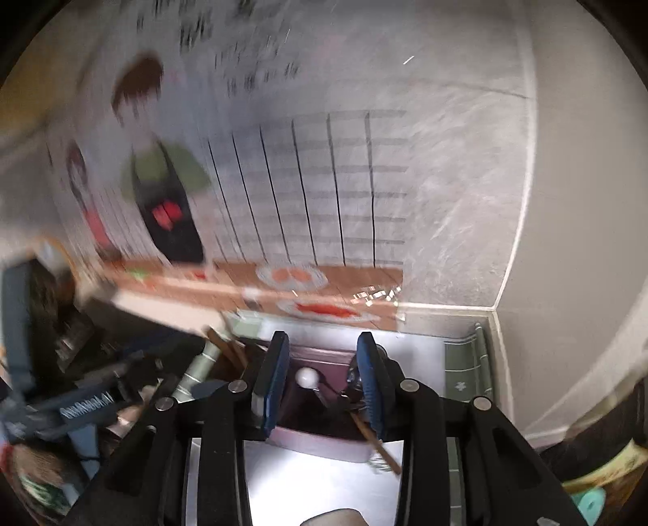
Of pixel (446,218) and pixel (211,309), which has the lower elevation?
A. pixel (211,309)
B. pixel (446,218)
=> A
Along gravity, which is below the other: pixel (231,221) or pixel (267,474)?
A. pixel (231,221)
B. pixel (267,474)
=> B
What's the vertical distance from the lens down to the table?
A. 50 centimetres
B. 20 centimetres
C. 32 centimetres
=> C
